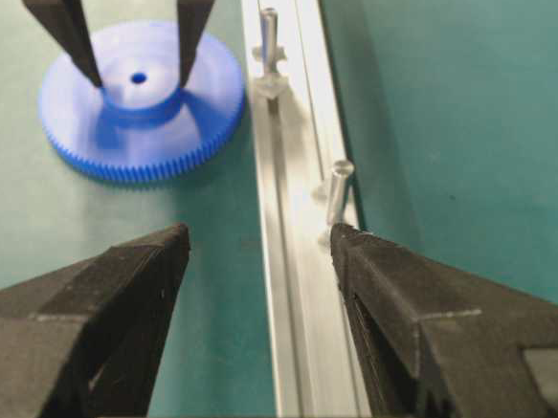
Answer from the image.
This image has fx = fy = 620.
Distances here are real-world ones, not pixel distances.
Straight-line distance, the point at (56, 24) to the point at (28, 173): 12.3cm.
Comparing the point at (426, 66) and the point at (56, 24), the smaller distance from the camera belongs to the point at (56, 24).
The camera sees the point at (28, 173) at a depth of 43.0cm.
